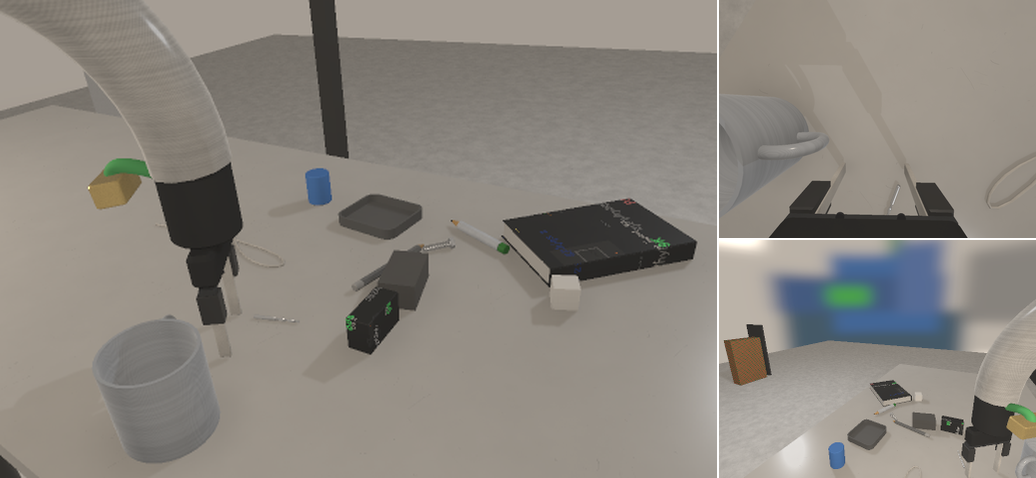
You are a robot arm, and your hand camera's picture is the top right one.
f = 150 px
From where the picture was taken, point x=972, y=98 is about 163mm away.
The depth at the mug near x=751, y=142 is 95mm.
Looking through the camera, point x=821, y=210 is about 99mm away.
